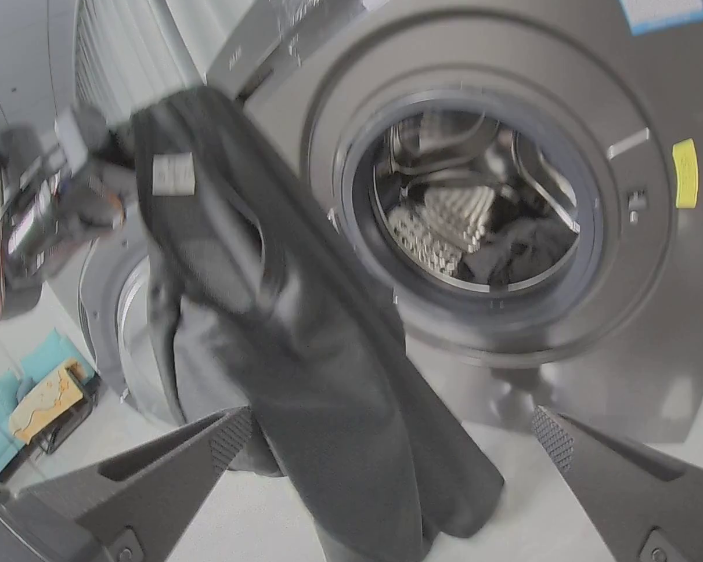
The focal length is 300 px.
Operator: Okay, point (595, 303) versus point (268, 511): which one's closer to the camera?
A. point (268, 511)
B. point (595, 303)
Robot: B.
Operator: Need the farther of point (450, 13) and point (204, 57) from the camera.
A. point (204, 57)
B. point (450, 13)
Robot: A.
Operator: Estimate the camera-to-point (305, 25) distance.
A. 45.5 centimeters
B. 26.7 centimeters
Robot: B.
